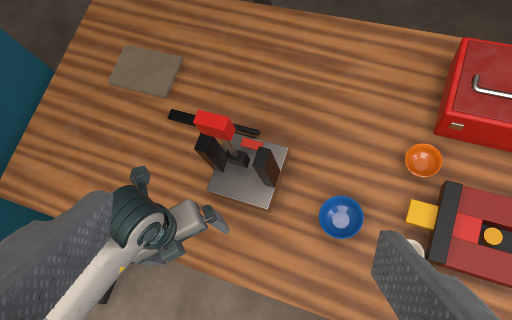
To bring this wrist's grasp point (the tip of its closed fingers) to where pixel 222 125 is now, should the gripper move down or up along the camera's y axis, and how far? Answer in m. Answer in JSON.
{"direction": "up", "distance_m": 0.103}

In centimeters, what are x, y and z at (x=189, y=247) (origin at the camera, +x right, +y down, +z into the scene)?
(-18.2, 24.0, 115.6)

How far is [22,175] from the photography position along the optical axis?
4.371ft

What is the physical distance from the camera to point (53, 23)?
266.6cm

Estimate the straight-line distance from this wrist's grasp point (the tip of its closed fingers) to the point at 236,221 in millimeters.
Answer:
959

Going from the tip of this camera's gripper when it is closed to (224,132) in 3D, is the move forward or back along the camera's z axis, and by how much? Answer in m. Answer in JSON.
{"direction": "forward", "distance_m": 0.619}

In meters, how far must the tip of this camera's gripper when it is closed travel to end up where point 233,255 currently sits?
0.948

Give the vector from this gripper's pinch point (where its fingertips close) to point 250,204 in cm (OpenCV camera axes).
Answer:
(-0.9, 8.1, 90.7)

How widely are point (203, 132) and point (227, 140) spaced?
0.230ft

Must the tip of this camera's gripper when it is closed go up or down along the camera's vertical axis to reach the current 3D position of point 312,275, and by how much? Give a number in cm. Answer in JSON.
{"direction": "down", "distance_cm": 25.7}

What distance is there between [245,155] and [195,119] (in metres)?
0.218

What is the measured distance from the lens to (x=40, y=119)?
4.556ft

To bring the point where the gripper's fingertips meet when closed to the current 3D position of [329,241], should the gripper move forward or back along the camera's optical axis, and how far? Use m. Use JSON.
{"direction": "forward", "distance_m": 0.886}

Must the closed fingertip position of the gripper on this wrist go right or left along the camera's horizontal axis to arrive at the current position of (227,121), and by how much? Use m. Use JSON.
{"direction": "left", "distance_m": 0.050}

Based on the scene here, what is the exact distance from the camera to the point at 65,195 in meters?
1.280

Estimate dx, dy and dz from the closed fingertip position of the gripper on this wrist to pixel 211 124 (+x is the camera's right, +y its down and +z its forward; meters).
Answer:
(-0.082, -0.105, 0.617)

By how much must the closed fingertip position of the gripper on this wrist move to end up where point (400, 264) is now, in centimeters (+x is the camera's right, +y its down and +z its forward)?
(6.6, 0.8, -2.8)

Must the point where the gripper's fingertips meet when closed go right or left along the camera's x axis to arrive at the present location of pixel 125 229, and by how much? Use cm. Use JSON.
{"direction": "left", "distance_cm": 16.0}

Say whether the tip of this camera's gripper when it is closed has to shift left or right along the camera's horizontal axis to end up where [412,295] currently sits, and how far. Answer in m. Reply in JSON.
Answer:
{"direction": "right", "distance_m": 0.065}

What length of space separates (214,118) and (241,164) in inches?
9.30
